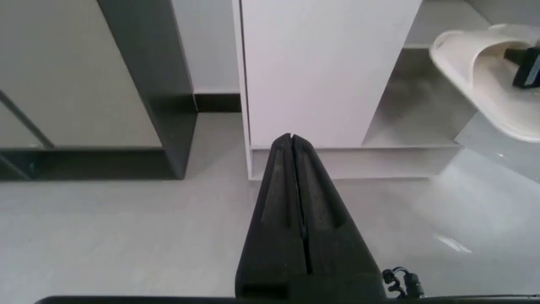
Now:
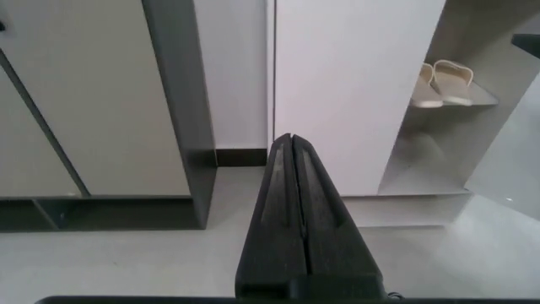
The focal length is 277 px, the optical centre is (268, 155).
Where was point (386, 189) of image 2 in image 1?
[370, 142]
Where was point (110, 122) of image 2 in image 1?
[54, 68]
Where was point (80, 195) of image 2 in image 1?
[43, 147]
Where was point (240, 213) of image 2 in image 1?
[220, 163]
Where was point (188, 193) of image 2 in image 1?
[159, 145]
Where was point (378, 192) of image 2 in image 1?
[362, 145]
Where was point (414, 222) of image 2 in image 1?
[399, 174]
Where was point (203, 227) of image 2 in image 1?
[181, 177]
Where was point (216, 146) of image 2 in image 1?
[194, 91]
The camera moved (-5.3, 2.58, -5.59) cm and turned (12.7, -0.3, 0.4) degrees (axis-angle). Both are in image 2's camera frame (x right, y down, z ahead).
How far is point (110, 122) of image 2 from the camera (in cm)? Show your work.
Same point in image 1: (54, 68)
Lens distortion: small
With the camera's turn undone = (54, 68) rotated by (-12.7, 0.3, -0.4) degrees = (65, 134)
Shift in x = 65 - 110 = -45 px
Pixels from centre = 65 - 268 = -203 px
Depth = (focal length * move right - pixels from centre * move ahead) / shift = (277 * (-5.3) - (-203) * (-5.59)) / (-45) = (-1468.1 - 1134.77) / (-45) = -2602.87 / (-45) = 57.8 cm
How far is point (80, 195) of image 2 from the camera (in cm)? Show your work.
Same point in image 1: (43, 147)
Lens distortion: small
With the camera's turn undone = (43, 147) rotated by (-12.7, 0.3, -0.4) degrees = (41, 211)
Shift in x = 41 - 80 = -39 px
Pixels from centre = 41 - 268 = -227 px
Depth = (focal length * move right - pixels from centre * move ahead) / shift = (277 * (-5.3) - (-227) * (-5.59)) / (-39) = (-1468.1 - 1268.93) / (-39) = -2737.03 / (-39) = 70.2 cm
